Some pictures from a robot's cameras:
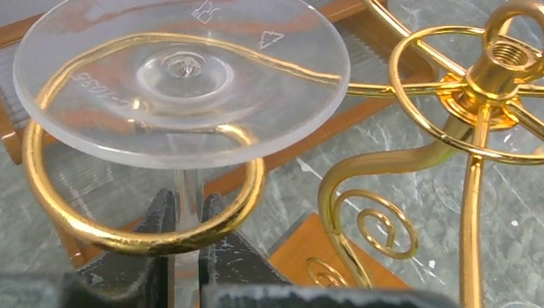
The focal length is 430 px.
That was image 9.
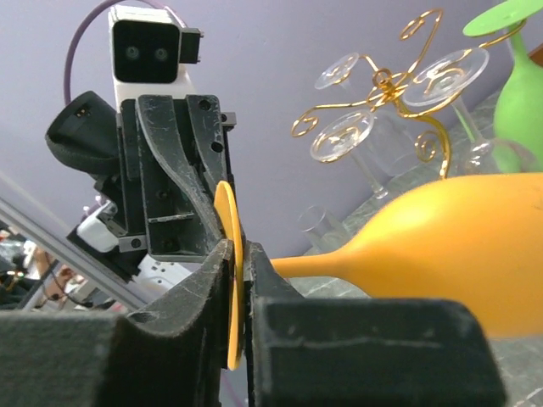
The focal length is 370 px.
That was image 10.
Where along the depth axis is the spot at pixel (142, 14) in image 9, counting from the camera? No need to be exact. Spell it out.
One hundred one millimetres.
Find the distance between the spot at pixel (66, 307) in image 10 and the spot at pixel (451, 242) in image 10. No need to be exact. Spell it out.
One thousand fifty-six millimetres.
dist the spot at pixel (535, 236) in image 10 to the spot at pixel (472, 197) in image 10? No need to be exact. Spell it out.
Twenty-six millimetres.
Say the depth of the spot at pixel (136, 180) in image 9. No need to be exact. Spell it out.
Four hundred sixty-two millimetres.
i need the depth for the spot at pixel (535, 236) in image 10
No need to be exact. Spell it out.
One hundred forty-four millimetres.
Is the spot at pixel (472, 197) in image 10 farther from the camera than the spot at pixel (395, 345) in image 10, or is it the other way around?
The spot at pixel (472, 197) in image 10.
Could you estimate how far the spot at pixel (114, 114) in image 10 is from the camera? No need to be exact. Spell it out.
Two hundred ninety-six millimetres.
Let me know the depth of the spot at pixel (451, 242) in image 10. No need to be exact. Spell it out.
One hundred forty-eight millimetres.
